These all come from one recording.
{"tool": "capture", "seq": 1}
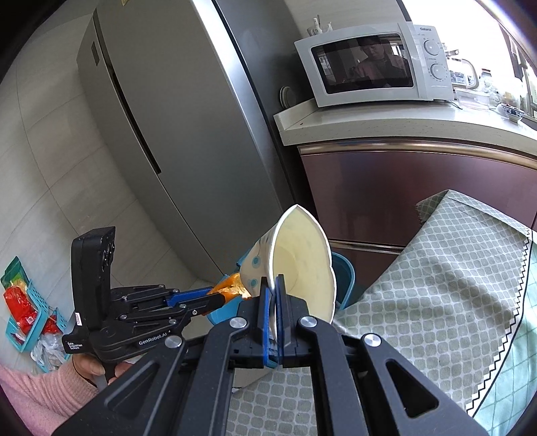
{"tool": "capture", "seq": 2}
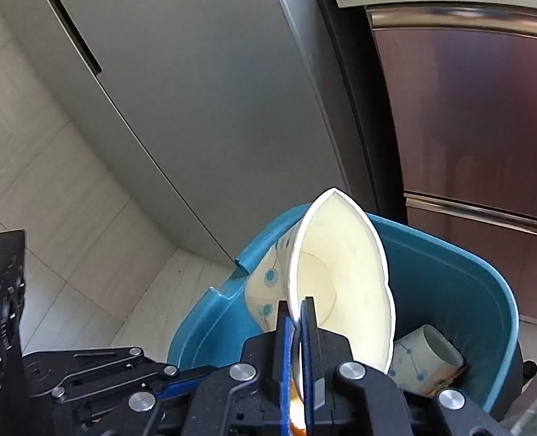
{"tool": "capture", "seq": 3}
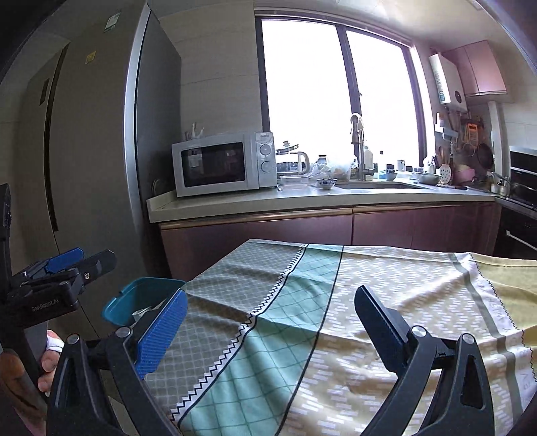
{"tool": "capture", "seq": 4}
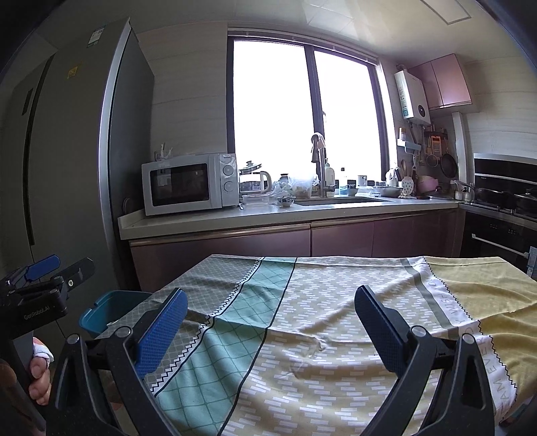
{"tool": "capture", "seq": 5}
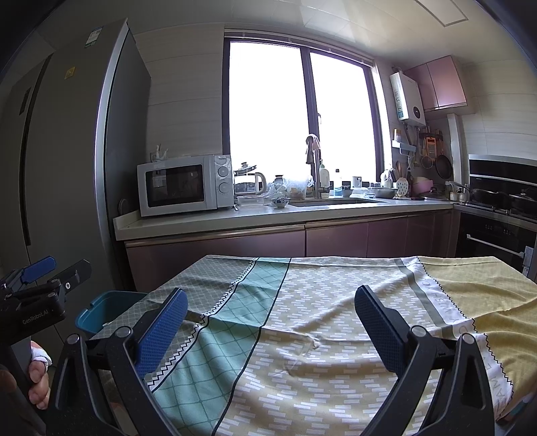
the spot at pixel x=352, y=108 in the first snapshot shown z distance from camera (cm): 47.4
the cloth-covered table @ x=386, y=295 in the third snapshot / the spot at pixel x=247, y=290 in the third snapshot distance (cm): 23.1
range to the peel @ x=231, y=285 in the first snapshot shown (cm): 21.9
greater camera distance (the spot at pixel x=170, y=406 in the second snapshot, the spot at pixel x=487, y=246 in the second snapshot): spot at pixel x=487, y=246 in the second snapshot
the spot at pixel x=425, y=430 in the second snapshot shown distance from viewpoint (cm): 5.9
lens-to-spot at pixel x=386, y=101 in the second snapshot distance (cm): 45.9
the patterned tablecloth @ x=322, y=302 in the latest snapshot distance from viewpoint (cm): 33.6
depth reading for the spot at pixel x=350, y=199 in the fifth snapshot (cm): 137.6
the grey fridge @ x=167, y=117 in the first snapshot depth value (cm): 48.3
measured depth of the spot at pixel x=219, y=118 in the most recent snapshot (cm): 115.9
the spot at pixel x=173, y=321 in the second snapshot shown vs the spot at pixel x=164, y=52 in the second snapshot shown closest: spot at pixel x=164, y=52 in the second snapshot shown
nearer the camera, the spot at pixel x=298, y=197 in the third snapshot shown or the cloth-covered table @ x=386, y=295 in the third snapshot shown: cloth-covered table @ x=386, y=295 in the third snapshot shown
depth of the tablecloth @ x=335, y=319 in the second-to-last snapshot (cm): 28.3
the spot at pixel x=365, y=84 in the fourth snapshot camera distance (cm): 145.7
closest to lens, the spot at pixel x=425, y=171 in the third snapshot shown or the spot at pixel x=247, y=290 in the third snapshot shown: spot at pixel x=247, y=290 in the third snapshot shown
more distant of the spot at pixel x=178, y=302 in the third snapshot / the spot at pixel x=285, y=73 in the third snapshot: spot at pixel x=285, y=73 in the third snapshot
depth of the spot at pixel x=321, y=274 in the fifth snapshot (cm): 44.5
